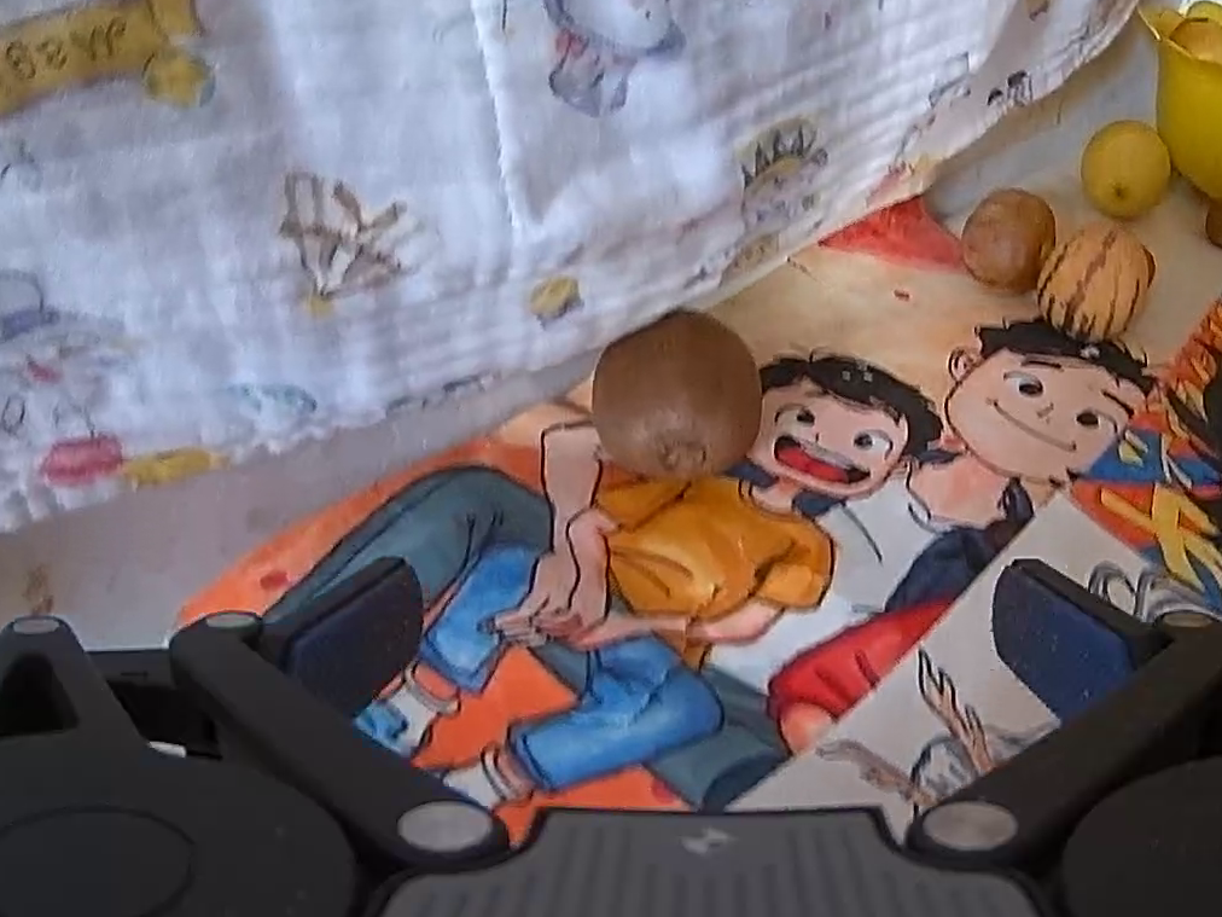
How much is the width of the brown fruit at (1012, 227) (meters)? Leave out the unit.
0.040

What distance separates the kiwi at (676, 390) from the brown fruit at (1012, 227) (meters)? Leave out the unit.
0.189

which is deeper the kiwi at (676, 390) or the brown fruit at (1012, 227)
brown fruit

